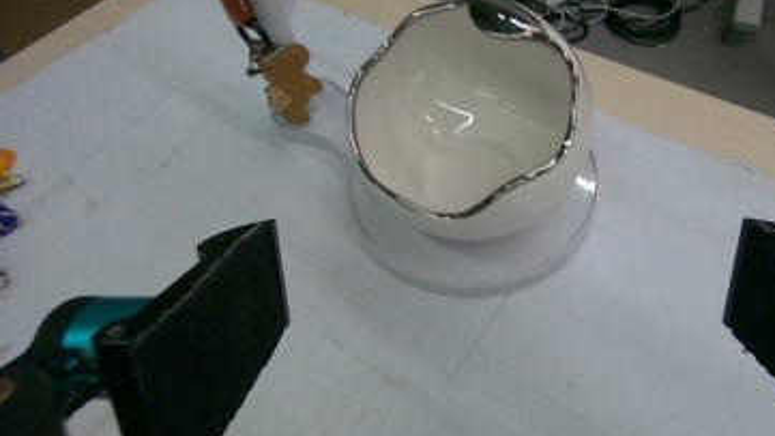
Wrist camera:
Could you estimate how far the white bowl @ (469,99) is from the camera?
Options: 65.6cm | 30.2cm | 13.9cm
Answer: 30.2cm
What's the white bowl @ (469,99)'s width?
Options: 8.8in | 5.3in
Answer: 5.3in
